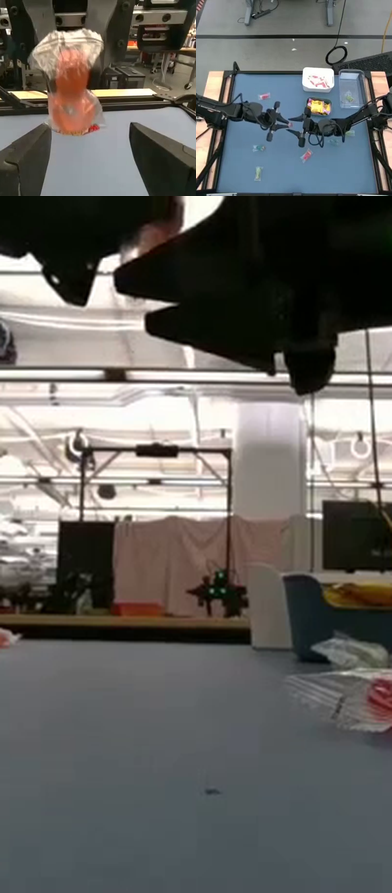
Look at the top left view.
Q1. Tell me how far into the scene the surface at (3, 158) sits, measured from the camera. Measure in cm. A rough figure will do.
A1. Roughly 6 cm from the viewpoint.

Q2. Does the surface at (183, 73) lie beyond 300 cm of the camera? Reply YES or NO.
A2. YES

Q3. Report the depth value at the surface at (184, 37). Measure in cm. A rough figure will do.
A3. I'd say 15 cm.

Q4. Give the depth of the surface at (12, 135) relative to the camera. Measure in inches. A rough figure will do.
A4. Somewhere near 15 in.

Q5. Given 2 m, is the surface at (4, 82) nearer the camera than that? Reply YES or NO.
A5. NO

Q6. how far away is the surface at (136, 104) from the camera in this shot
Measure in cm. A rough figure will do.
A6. It's 58 cm away.

